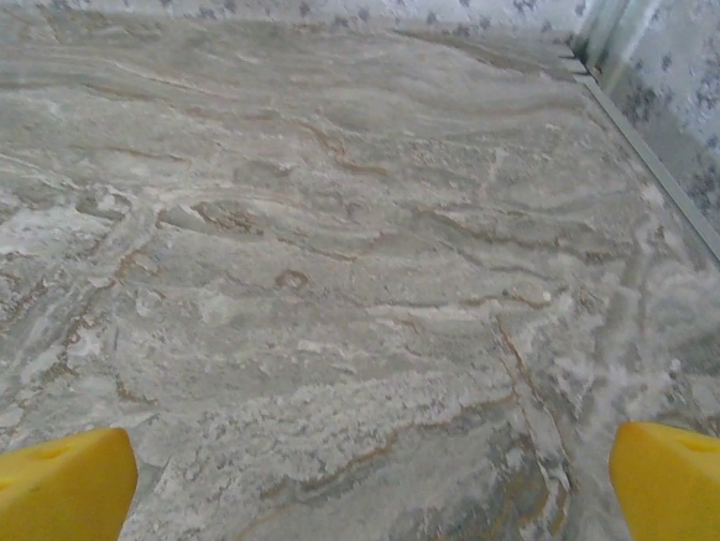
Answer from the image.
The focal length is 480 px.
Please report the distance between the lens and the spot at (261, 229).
24.3 cm
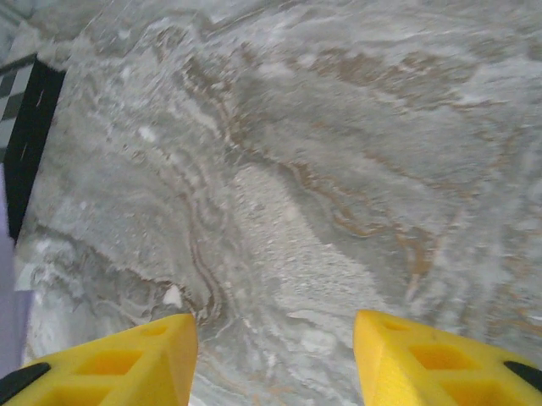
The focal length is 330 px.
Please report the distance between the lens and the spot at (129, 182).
35.1 cm
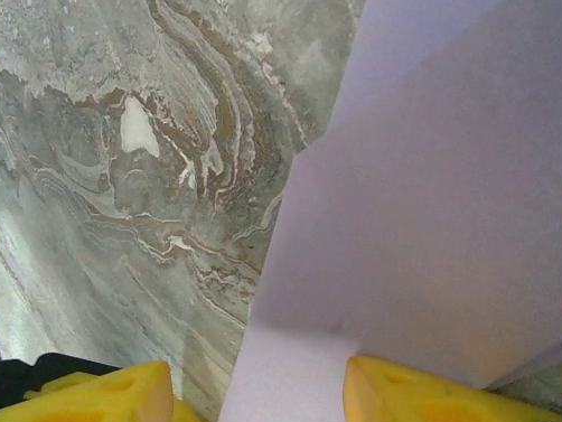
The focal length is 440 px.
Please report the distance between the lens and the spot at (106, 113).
14.2 cm
